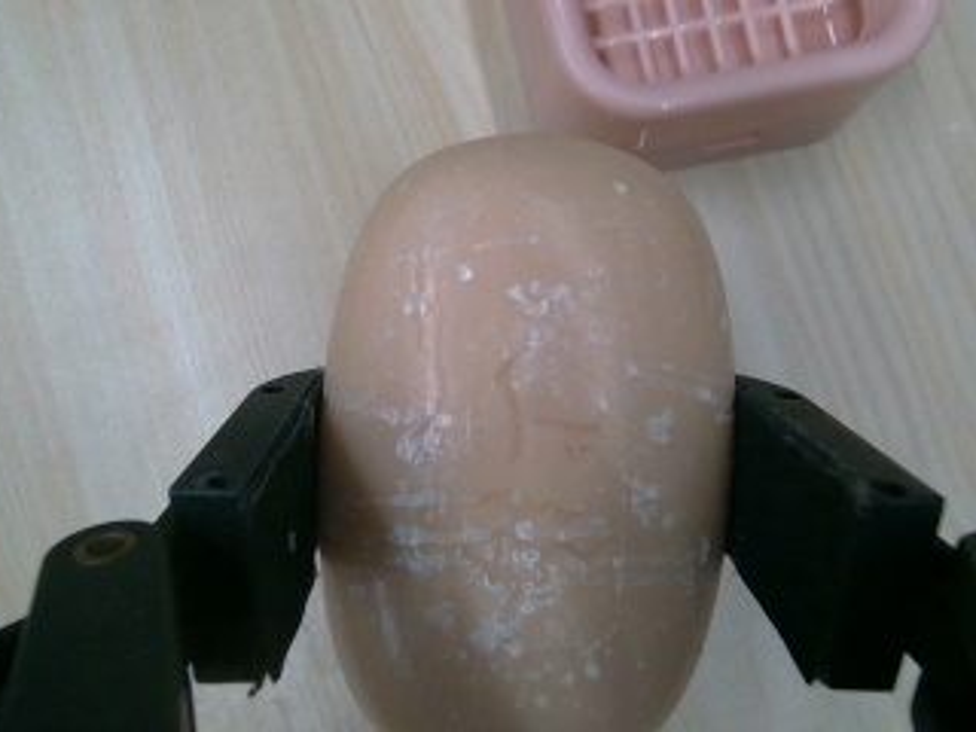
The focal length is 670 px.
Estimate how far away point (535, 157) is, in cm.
7.9
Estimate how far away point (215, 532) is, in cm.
6.5
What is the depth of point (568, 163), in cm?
7.9
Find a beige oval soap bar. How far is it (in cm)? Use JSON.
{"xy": [529, 382], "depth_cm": 7.1}
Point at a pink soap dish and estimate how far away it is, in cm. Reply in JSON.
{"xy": [693, 83], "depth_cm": 13.7}
